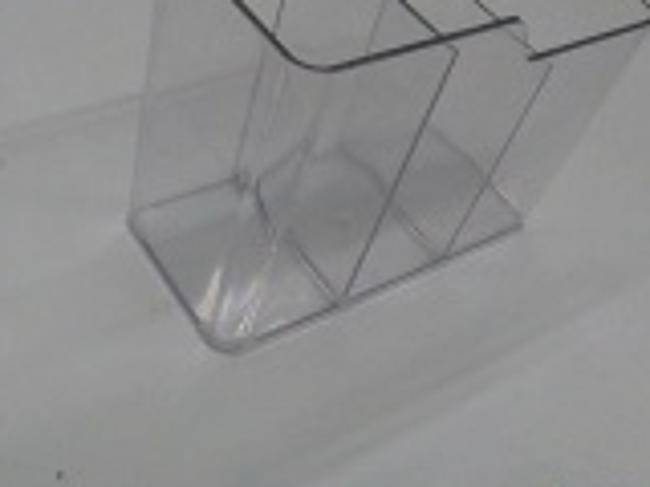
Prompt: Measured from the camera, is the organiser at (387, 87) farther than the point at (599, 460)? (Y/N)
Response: N

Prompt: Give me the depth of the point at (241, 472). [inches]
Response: 8.8 inches

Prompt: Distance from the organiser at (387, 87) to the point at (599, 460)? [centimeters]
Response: 12.9 centimeters

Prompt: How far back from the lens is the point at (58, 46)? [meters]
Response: 0.314 meters

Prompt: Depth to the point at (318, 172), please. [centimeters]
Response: 19.9 centimeters

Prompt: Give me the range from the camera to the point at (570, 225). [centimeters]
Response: 31.7 centimeters

